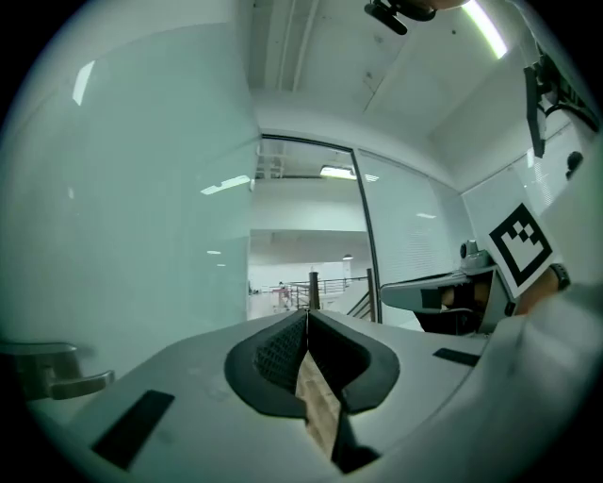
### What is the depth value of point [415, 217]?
About 123.6 cm.

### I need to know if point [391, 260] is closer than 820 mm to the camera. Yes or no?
No.

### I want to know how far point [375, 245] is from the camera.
About 102.4 cm.

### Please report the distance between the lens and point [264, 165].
About 264.8 cm.

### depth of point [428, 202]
About 137.0 cm.

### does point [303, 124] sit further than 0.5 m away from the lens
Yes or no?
Yes.

